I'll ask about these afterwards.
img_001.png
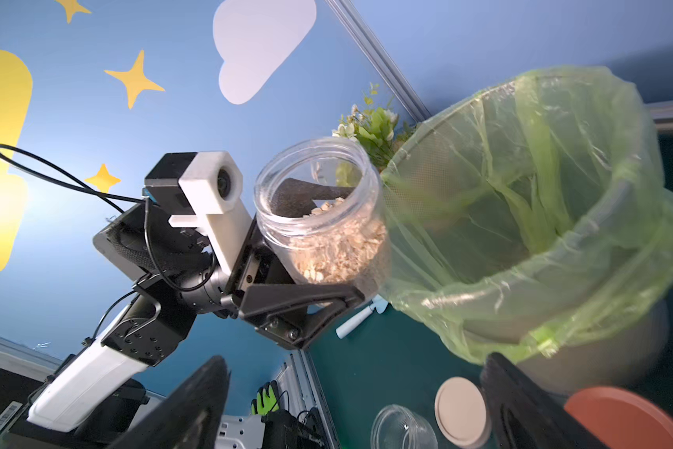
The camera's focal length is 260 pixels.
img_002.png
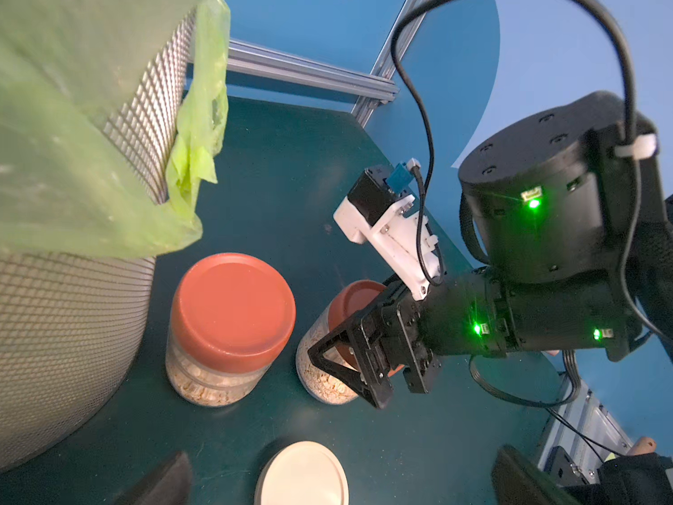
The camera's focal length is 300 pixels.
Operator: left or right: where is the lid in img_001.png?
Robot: right
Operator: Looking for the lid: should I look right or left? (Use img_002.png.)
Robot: left
